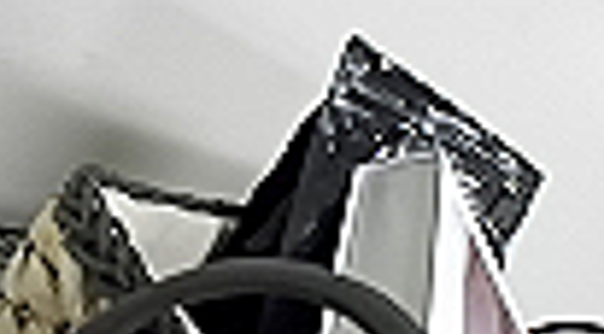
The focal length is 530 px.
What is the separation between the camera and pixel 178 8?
43.5cm

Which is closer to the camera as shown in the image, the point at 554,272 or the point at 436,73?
the point at 436,73

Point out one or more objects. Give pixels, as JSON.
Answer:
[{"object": "shiny black pouch", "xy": [472, 149]}, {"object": "white box", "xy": [389, 284]}]

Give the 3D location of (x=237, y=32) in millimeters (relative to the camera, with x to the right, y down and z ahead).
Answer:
(-54, -114, 462)

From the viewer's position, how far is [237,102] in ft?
1.65

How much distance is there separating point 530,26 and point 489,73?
0.07 meters

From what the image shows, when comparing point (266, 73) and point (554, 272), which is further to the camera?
point (554, 272)

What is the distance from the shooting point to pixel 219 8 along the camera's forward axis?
446mm

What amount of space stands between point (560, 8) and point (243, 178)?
1.297ft

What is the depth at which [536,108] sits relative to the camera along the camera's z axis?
0.66 meters

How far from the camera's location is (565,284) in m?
1.01

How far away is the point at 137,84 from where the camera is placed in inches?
17.99

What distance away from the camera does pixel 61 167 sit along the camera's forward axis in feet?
1.53

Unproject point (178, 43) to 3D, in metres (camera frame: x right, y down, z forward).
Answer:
(-0.101, -0.101, 0.450)

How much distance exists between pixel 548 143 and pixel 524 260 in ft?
0.86

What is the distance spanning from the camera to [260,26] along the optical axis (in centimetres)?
46.7

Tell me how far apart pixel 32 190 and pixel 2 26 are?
5.71 inches

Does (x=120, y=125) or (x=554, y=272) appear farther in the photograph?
(x=554, y=272)
